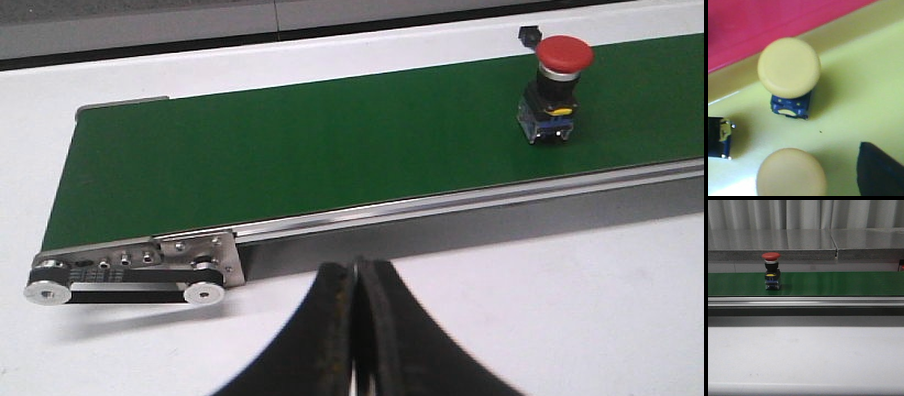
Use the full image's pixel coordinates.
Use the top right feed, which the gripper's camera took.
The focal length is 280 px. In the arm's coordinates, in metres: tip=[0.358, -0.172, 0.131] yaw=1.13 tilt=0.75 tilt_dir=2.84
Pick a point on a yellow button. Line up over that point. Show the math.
Yellow button: at (790, 186)
Where the gripper would land: (790, 174)
Offset right in the image ≈ -0.001 m
Offset up in the image ≈ -0.006 m
Image right, in the arm's axes = (cos(yaw), sin(yaw)) = (cos(1.13), sin(1.13)) = (0.427, 0.904)
Image up, in the arm's axes = (-sin(yaw), cos(yaw)) = (-0.904, 0.427)
Move = offset right × image right + offset up × image up = -0.001 × (0.427, 0.904) + (-0.006) × (-0.904, 0.427) = (0.005, -0.003) m
New position = tip + move = (0.358, -0.172) + (0.005, -0.003) = (0.363, -0.175) m
Length of the move = √(0.005² + (-0.003)²) = 0.006 m
Lined up before the move (within 0.02 m)? 0.006 < 0.02, so yes
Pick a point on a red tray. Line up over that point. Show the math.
Red tray: at (782, 0)
Where the gripper would land: (790, 174)
Offset right in the image ≈ -0.008 m
Offset up in the image ≈ 0.167 m
Image right, in the arm's axes = (cos(yaw), sin(yaw)) = (cos(1.13), sin(1.13)) = (0.427, 0.904)
Image up, in the arm's axes = (-sin(yaw), cos(yaw)) = (-0.904, 0.427)
Move = offset right × image right + offset up × image up = -0.008 × (0.427, 0.904) + 0.167 × (-0.904, 0.427) = (-0.154, 0.064) m
New position = tip + move = (0.358, -0.172) + (-0.154, 0.064) = (0.204, -0.108) m
Length of the move = √((-0.154)² + 0.064²) = 0.167 m
Lined up before the move (within 0.02 m)? 0.167 ≥ 0.02, so no
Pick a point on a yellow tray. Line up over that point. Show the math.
Yellow tray: at (901, 74)
Where the gripper would land: (790, 174)
Offset right in the image ≈ 0.089 m
Offset up in the image ≈ 0.085 m
Image right, in the arm's axes = (cos(yaw), sin(yaw)) = (cos(1.13), sin(1.13)) = (0.427, 0.904)
Image up, in the arm's axes = (-sin(yaw), cos(yaw)) = (-0.904, 0.427)
Move = offset right × image right + offset up × image up = 0.089 × (0.427, 0.904) + 0.085 × (-0.904, 0.427) = (-0.039, 0.117) m
New position = tip + move = (0.358, -0.172) + (-0.039, 0.117) = (0.319, -0.055) m
Length of the move = √((-0.039)² + 0.117²) = 0.123 m
Lined up before the move (within 0.02 m)? 0.123 ≥ 0.02, so no
